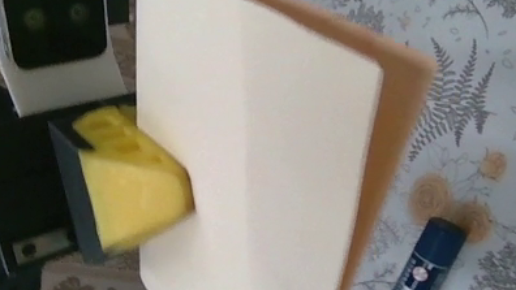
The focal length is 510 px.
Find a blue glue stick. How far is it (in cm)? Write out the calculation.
Position in the image: (441, 243)
Endpoints: (404, 268), (439, 286)
Span in pixels = sqrt((439 - 404)^2 + (286 - 268)^2) = 39 px
Real span: about 2.5 cm
Distance = focal length * real span / span in pixels = 510 * 2.5 / 39 = 32.7 cm
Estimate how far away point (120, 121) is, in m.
0.194
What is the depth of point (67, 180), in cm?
19.4
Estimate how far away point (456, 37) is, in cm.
38.0
